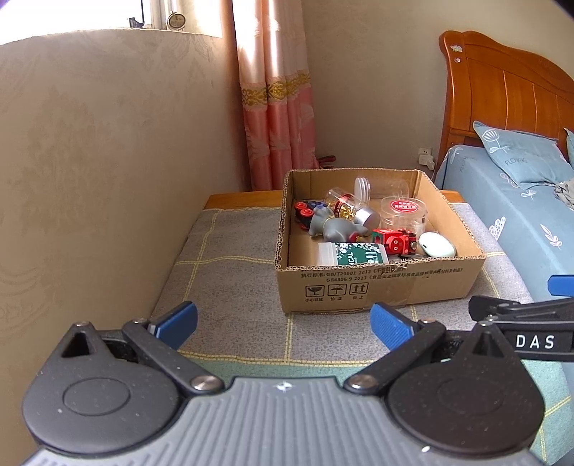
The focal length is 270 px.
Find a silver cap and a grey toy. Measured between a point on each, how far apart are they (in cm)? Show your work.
Silver cap: pixel (365, 215), depth ≈ 36.7 cm
Grey toy: pixel (335, 230), depth ≈ 33.6 cm
Offset across the image ≈ 5.5 cm
Depth offset = 36.7 - 33.6 = 3.1 cm
Straight-line distance = sqrt(offset across the image^2 + depth offset^2) = sqrt(5.5^2 + 3.1^2) = 6.3 cm
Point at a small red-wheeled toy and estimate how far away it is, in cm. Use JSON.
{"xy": [399, 241], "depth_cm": 31.8}
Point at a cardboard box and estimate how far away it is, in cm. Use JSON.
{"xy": [309, 287], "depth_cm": 28.1}
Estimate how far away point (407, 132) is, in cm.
126.7
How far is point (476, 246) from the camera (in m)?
0.272
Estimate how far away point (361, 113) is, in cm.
124.0
